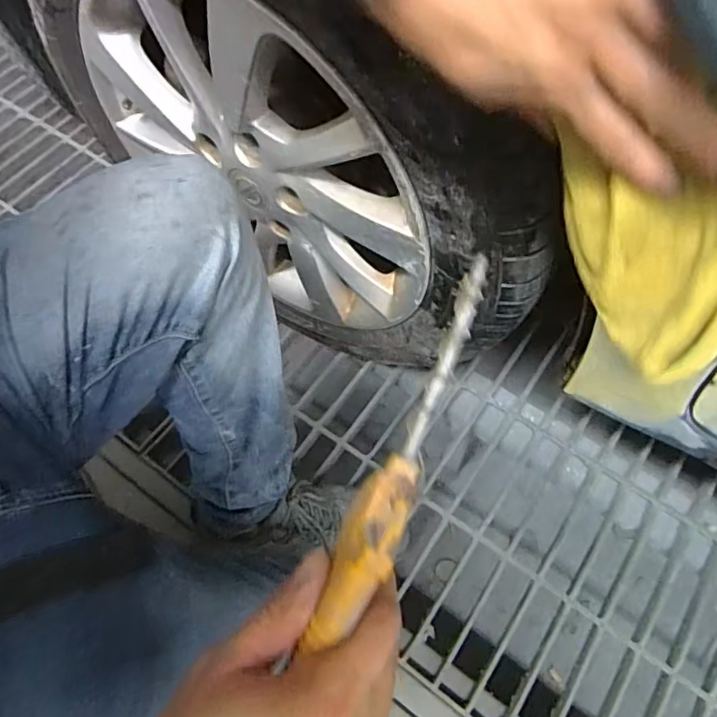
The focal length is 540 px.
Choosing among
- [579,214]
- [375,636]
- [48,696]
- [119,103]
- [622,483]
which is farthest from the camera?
[622,483]

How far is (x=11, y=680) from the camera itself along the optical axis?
13.91 inches

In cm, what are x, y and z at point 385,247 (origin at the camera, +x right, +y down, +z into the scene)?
(2.5, -10.6, 51.7)

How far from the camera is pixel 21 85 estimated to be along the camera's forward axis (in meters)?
1.06

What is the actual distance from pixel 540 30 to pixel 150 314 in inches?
11.41

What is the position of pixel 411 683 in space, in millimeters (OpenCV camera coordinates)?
(61, 371, 621)

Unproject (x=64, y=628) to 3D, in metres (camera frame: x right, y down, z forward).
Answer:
(-0.199, 0.183, 0.370)

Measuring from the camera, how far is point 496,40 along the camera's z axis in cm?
22.4

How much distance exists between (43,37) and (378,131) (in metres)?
0.42

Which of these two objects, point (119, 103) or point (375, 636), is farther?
point (119, 103)

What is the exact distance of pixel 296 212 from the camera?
578mm

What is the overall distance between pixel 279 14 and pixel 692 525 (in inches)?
28.70

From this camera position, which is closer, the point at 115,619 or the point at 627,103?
the point at 627,103

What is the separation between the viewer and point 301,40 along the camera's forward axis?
15.10 inches

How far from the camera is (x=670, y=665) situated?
620 mm

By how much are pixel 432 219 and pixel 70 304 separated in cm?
28.0

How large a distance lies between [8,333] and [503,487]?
2.770 ft

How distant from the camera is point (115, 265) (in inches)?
13.91

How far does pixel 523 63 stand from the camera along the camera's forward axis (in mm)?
231

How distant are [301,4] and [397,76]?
78mm

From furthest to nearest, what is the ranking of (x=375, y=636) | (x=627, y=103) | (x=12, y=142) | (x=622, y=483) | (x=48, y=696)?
(x=12, y=142) > (x=622, y=483) > (x=48, y=696) > (x=627, y=103) > (x=375, y=636)

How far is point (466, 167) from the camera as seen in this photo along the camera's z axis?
1.269 feet

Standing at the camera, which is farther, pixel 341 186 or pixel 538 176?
pixel 341 186
